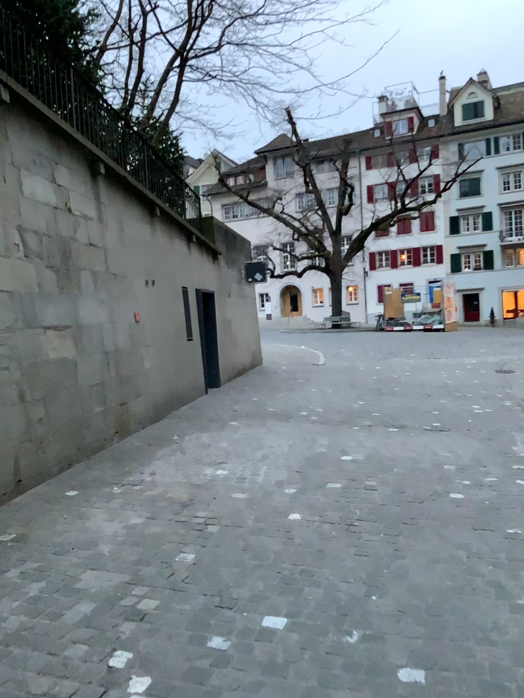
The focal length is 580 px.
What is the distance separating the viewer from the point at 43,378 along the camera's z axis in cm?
498

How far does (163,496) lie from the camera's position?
4285 millimetres

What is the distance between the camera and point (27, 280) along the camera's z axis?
4906 millimetres

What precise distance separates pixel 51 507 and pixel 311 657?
2.51 m

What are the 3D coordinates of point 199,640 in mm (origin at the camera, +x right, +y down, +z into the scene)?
(-251, 1223, 2379)

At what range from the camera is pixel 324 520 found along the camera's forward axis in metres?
3.74

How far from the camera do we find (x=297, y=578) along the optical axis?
2.94 m

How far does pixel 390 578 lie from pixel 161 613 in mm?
1137

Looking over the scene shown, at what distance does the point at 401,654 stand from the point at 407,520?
1501 mm

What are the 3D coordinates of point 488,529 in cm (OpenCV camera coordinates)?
(139, 114, 355)

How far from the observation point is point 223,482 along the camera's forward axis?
182 inches

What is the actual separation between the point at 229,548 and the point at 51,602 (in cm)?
100

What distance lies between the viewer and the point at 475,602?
265 cm

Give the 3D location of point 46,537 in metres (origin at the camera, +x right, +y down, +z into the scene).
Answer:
(-1.31, 1.20, 3.57)

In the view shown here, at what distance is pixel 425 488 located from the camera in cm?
437

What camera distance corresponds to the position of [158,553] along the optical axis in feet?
10.7
